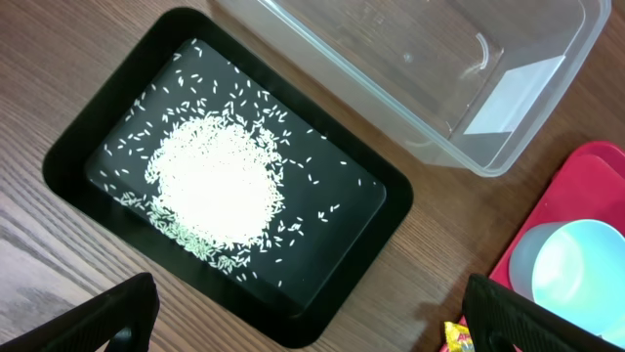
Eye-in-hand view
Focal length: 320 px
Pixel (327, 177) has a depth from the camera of 12.4 inches.
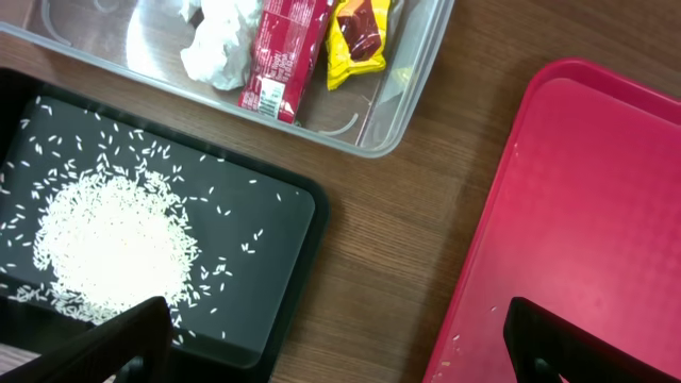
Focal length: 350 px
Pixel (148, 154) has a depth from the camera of 11.1 inches.
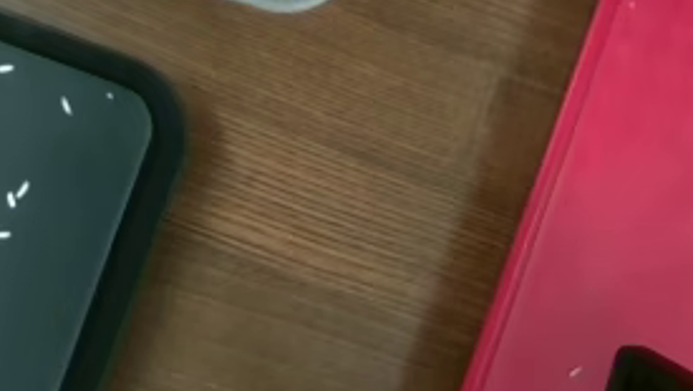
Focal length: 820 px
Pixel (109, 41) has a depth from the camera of 11.2 inches.
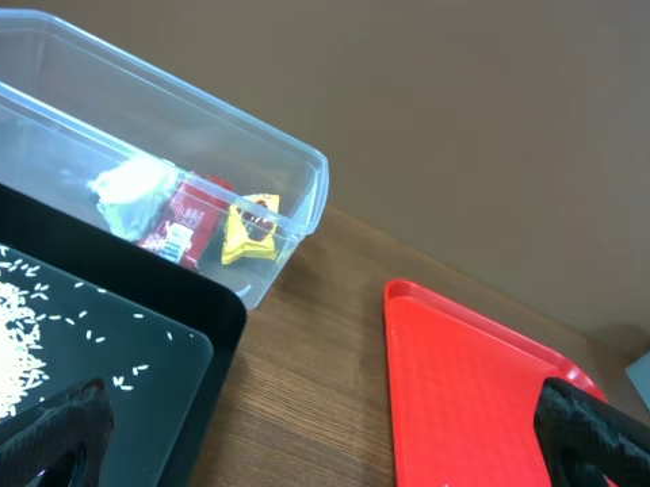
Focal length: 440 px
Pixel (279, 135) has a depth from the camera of 17.8 inches.
